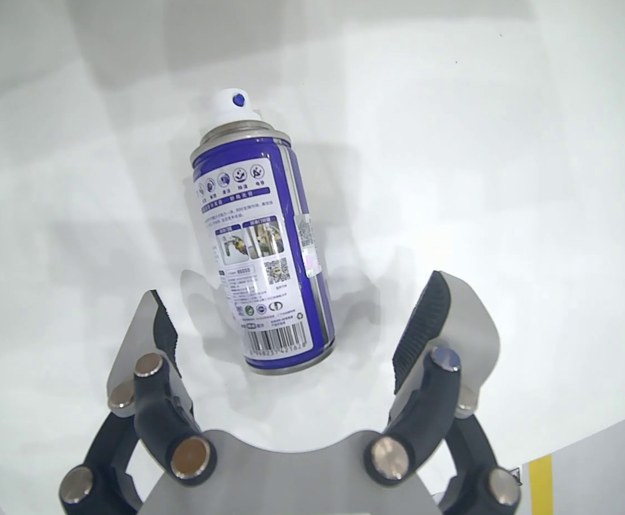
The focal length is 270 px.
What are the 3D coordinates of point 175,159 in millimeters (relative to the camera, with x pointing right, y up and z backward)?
(-71, 49, -134)

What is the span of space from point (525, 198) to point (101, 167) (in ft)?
0.755

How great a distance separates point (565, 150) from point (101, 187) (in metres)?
0.256

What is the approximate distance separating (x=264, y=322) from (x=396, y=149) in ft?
0.361

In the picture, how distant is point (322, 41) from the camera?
13.1 cm

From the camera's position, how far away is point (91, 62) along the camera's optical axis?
12.4 cm

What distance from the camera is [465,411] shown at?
7.0cm

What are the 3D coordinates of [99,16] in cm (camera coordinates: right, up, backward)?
(-10.9, 12.4, -12.2)

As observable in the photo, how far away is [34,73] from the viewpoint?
12.2cm

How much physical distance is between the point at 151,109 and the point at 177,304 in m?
0.103

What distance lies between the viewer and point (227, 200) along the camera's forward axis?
0.317 feet

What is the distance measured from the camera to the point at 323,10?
0.130 meters

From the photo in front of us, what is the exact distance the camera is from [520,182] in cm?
14.7

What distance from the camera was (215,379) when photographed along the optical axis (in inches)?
5.89

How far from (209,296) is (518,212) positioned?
0.179 m

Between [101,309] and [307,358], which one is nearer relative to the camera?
[307,358]

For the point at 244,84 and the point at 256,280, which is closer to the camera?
the point at 256,280

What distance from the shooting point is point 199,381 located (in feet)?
0.490

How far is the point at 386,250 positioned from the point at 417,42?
11.0 centimetres

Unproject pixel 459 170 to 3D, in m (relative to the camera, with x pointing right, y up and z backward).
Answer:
(0.079, 0.046, -0.144)
